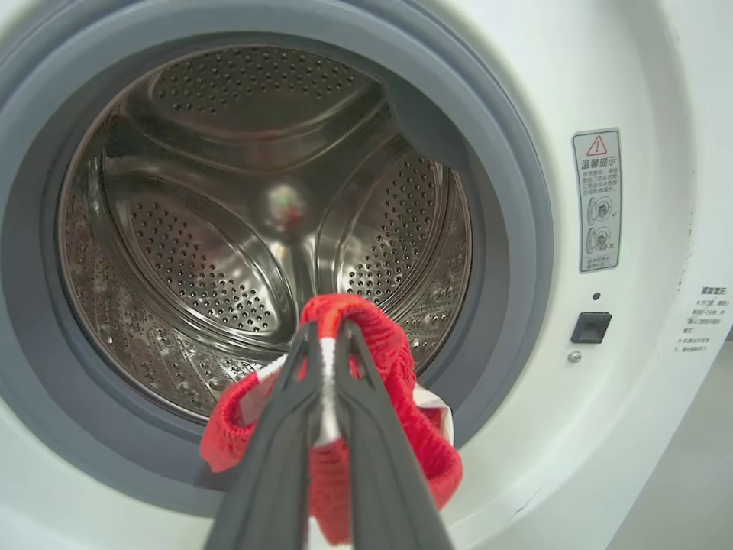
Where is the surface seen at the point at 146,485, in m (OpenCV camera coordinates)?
(-0.170, 0.163, 0.264)

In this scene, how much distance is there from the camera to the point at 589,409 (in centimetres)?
25.2

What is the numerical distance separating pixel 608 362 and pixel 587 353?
0.013 m

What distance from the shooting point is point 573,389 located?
252 millimetres

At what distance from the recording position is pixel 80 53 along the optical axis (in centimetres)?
16.2

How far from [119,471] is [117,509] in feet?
0.113

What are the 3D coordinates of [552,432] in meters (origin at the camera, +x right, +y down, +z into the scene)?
(0.131, 0.111, 0.263)

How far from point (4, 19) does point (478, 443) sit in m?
0.363

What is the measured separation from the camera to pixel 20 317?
0.673ft

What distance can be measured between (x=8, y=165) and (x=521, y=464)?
0.370 meters

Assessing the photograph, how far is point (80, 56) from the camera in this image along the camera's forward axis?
0.536 ft

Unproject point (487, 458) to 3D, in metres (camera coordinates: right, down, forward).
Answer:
(0.090, 0.138, 0.276)

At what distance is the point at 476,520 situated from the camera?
289mm

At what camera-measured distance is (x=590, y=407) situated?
0.825 feet

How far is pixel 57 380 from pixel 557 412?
0.345m

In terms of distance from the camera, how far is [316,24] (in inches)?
6.64

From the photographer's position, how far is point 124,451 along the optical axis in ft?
0.852
